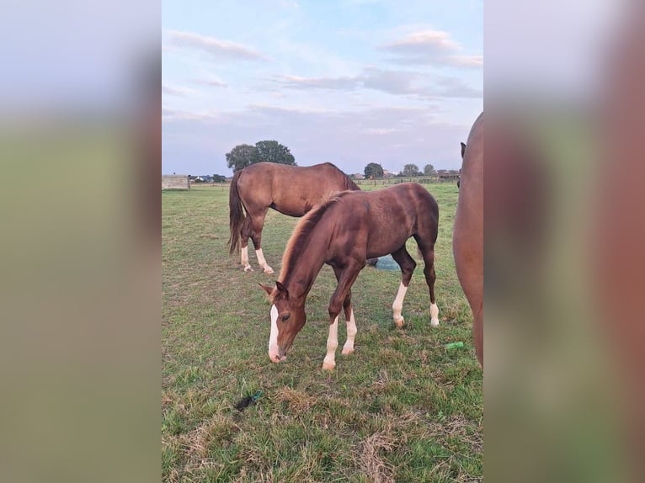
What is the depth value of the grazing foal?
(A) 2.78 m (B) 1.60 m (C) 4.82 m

(A)

